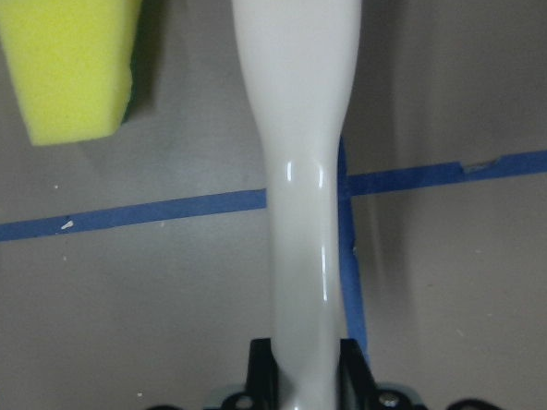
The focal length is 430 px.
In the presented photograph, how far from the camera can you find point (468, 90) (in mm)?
180

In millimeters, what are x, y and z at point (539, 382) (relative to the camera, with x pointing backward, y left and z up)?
(-219, -137, -92)

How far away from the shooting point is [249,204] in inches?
8.18

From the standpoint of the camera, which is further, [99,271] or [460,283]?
[99,271]

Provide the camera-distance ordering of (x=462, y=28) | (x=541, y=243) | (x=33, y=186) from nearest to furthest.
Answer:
(x=462, y=28) → (x=541, y=243) → (x=33, y=186)

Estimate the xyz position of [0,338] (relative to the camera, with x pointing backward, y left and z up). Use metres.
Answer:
(-0.255, 0.164, -0.080)

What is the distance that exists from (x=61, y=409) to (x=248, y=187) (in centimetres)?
19.4

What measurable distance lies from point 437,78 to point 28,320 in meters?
0.253

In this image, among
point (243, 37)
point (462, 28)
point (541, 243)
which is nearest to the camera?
point (243, 37)

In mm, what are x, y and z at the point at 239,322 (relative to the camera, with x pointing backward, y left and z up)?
(-230, 18, -64)

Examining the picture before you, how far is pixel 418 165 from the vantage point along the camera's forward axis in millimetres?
192

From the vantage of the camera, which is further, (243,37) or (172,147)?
(172,147)

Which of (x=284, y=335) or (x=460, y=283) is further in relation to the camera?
(x=460, y=283)

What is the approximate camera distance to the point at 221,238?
21.5 cm

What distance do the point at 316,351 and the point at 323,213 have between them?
43 mm

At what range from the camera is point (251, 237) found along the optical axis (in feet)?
0.700

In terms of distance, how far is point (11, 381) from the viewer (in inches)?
10.43

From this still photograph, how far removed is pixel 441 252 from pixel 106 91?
16.6cm

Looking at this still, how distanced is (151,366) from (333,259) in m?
0.162

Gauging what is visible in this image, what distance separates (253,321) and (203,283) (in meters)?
0.034

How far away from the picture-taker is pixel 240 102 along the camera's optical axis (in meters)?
0.193

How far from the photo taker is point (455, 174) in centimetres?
19.1

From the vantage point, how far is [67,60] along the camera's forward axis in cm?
17.0
